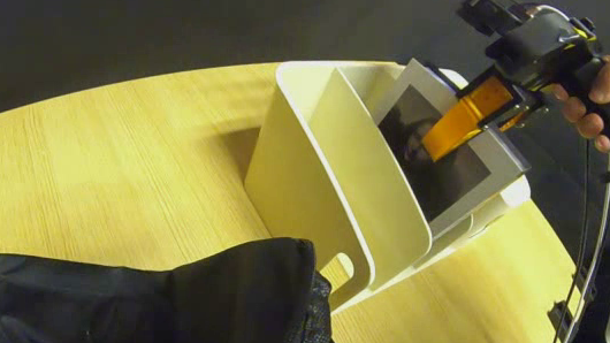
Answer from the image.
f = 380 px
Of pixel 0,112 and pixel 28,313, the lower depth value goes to pixel 28,313.
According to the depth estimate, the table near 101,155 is 0.435 metres from the camera.
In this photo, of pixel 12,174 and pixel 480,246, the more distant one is pixel 480,246.
